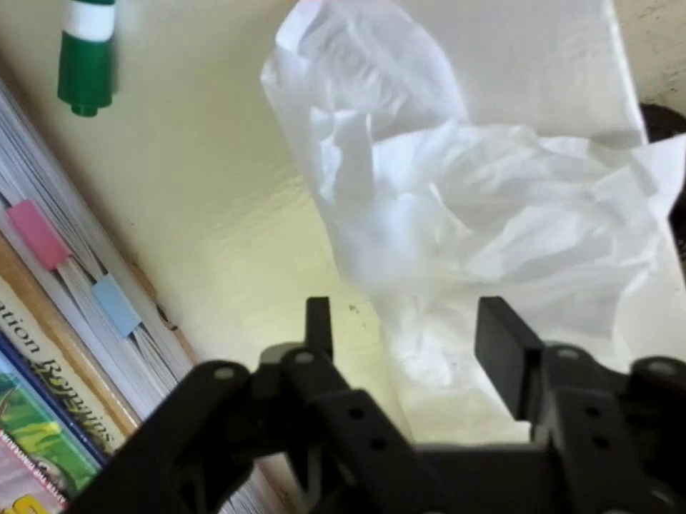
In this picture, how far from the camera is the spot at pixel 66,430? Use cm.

Maybe 21.5 centimetres.

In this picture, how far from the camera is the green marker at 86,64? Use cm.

Maybe 17.7 centimetres.

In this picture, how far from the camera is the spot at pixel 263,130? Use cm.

Maybe 19.1 centimetres.

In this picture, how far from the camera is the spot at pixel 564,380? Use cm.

Maybe 11.8 centimetres.

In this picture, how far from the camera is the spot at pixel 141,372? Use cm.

Maybe 21.8 centimetres.

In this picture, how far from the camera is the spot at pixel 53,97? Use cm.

Maybe 19.7 centimetres.

